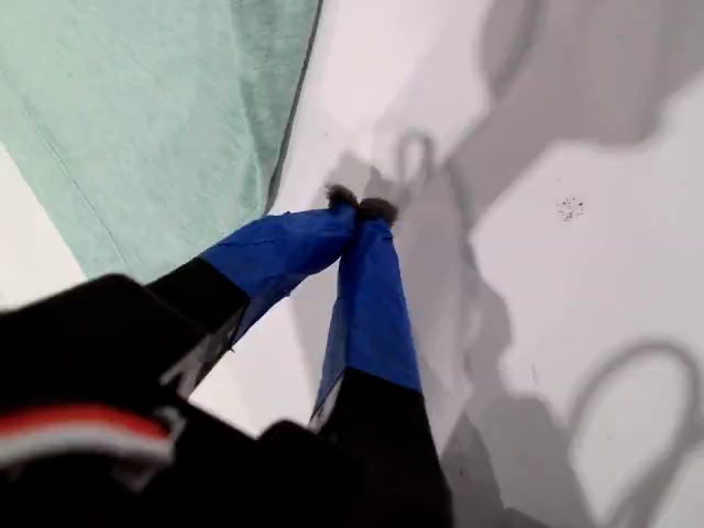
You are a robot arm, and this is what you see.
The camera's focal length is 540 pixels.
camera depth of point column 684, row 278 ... 13 centimeters.
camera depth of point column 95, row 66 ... 24 centimeters.
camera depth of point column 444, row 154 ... 16 centimeters.
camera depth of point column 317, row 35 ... 18 centimeters.
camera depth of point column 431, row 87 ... 16 centimeters.
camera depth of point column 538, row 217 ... 15 centimeters.
